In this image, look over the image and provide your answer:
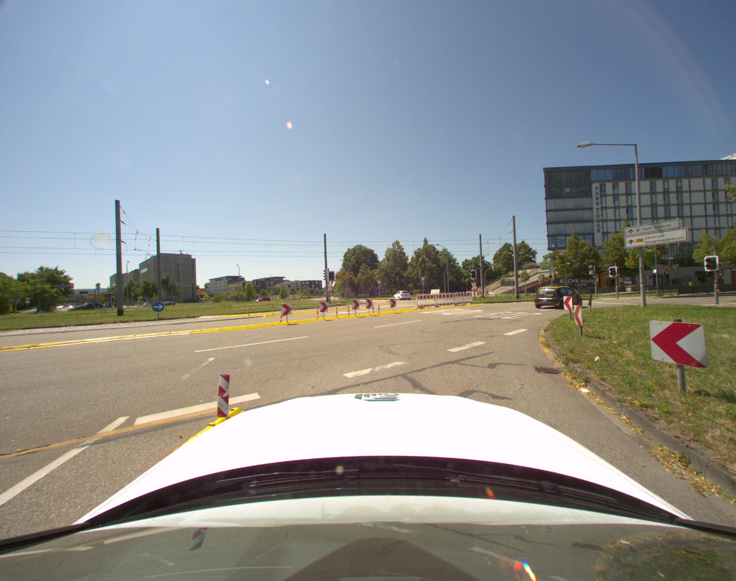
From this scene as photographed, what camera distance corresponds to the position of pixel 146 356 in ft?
22.2

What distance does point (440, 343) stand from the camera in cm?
751

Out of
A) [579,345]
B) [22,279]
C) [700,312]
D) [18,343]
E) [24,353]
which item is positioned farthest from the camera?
[22,279]

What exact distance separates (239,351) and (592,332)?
9.06m

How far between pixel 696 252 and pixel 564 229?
25.2m

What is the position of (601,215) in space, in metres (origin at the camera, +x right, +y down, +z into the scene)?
(52.69, -16.80, 63.46)

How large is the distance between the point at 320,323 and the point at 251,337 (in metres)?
3.71

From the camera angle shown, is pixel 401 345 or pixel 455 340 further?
pixel 455 340

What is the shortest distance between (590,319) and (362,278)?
59510mm

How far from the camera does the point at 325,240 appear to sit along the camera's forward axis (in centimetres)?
3472

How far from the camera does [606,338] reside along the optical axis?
257 inches

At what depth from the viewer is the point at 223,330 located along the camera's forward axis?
10780 mm

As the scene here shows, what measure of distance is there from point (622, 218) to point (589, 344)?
8080 cm

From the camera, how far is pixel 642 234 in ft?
52.2

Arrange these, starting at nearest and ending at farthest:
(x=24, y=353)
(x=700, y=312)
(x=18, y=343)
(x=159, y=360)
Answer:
(x=159, y=360)
(x=24, y=353)
(x=18, y=343)
(x=700, y=312)

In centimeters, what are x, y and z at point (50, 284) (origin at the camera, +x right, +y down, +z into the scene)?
(-7473, -110, 6380)

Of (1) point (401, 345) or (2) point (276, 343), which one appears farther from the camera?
(2) point (276, 343)

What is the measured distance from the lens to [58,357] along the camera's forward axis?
6.94 metres

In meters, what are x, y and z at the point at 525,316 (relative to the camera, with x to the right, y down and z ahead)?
(7.40, 1.34, 13.40)

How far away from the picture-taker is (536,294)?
58.4ft

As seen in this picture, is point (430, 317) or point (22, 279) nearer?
point (430, 317)

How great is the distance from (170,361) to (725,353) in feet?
36.6

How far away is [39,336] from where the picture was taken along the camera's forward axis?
1087 centimetres
